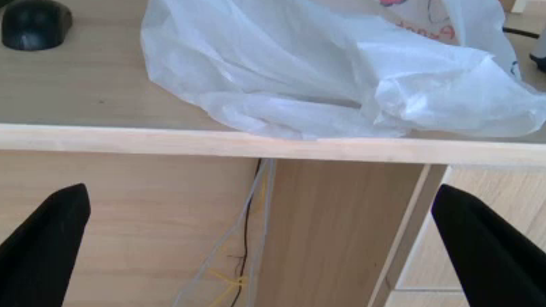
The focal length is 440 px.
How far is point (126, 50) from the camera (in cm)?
40.0
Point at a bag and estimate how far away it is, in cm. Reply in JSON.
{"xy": [328, 38], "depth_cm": 22.9}
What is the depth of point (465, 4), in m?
0.352
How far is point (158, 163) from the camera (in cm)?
84.8
